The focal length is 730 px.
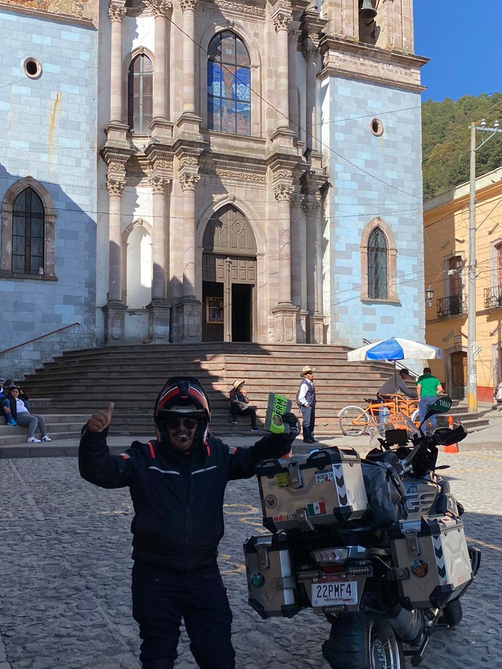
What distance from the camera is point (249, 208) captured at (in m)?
26.1

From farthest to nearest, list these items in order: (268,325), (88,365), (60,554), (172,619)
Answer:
1. (268,325)
2. (88,365)
3. (60,554)
4. (172,619)

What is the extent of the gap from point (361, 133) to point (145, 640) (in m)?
26.9

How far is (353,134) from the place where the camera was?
91.8 ft

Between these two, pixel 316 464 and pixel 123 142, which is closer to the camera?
pixel 316 464

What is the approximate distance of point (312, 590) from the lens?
330 centimetres

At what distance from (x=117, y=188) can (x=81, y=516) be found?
696 inches

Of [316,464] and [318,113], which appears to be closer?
[316,464]

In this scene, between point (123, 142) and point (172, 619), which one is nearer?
point (172, 619)

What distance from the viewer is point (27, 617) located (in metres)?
4.89

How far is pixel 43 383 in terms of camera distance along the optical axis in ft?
70.7

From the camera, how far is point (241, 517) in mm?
8448

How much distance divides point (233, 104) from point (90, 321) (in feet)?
31.5

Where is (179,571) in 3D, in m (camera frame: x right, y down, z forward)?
(-0.31, 1.03, 3.16)

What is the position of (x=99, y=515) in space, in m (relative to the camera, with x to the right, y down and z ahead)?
(-1.73, 2.08, 8.36)

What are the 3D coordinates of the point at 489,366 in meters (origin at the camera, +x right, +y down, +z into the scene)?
(11.35, 1.53, 35.06)

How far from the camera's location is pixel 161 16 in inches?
994

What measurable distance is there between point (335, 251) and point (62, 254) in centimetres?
999

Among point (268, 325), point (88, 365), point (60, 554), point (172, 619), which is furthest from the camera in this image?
point (268, 325)

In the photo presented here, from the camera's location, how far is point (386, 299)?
27.9 metres

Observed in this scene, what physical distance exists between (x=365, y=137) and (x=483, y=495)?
67.7 ft

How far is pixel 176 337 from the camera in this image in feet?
78.7

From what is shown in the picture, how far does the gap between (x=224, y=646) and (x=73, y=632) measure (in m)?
1.85
